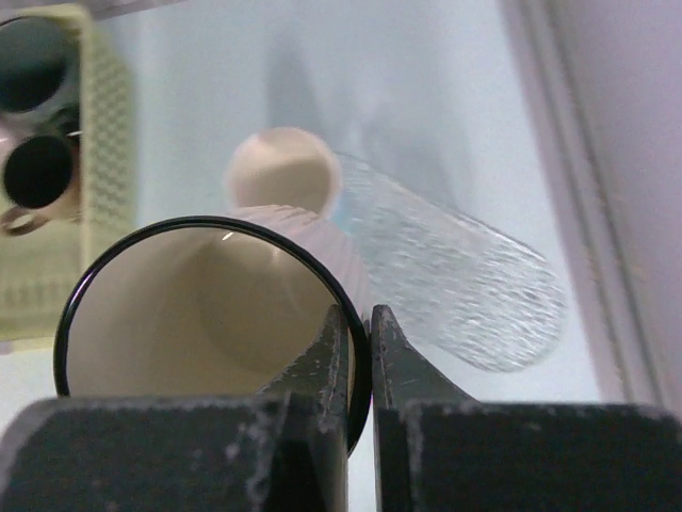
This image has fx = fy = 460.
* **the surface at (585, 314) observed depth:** 0.418 m
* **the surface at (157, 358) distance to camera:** 0.160 m
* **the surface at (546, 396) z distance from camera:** 0.396 m
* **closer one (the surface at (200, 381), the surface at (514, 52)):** the surface at (200, 381)
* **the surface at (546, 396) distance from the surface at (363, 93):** 0.332 m
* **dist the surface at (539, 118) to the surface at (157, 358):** 0.414 m
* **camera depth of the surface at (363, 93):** 0.454 m
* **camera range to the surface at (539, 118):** 0.437 m
